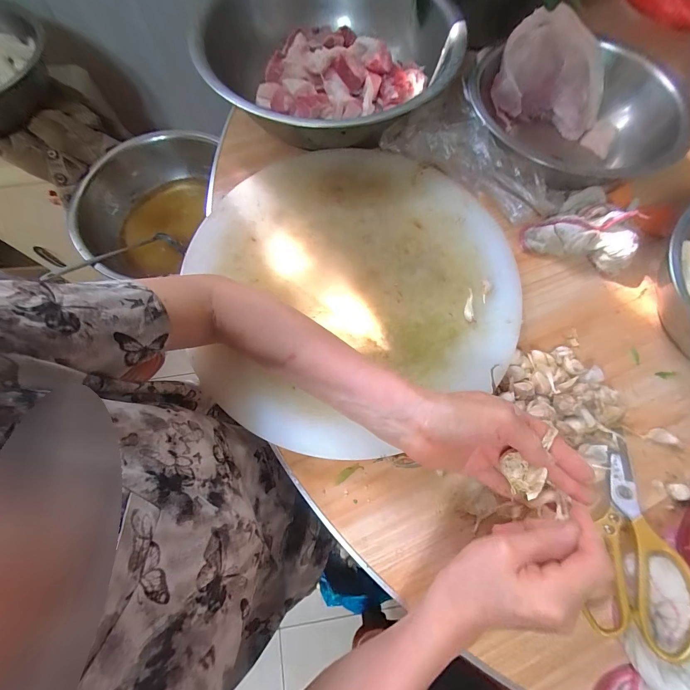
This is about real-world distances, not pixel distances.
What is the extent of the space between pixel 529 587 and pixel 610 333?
33.1cm

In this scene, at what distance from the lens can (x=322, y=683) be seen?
30.4 centimetres

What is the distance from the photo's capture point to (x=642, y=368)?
0.396 metres

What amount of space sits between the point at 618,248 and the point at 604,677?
462mm

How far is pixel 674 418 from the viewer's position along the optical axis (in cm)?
37.7

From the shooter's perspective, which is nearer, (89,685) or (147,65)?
(89,685)

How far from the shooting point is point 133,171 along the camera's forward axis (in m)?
0.648

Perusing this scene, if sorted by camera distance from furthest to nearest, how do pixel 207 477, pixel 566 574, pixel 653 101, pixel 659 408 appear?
pixel 653 101 → pixel 659 408 → pixel 207 477 → pixel 566 574

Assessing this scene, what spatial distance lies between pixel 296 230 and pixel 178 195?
51.0 cm

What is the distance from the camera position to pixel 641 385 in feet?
1.279

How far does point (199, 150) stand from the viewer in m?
0.705

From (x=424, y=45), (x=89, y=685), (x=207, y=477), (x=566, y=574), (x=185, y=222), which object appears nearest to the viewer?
(x=89, y=685)

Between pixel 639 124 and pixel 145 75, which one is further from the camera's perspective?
pixel 145 75

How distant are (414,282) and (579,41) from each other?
0.414 meters

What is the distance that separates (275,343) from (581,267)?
423mm

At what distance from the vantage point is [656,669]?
288mm

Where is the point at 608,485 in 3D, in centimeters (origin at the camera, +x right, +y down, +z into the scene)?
(28.7, 15.3, 34.7)

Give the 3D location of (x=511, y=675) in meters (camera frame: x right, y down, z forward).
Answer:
(0.160, 0.319, 0.307)

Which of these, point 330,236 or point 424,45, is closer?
point 330,236

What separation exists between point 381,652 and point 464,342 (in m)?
0.308

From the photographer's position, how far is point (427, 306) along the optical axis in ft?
1.272

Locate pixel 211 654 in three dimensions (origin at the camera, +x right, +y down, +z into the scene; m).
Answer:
(-0.095, 0.220, 0.226)

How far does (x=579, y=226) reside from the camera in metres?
0.402
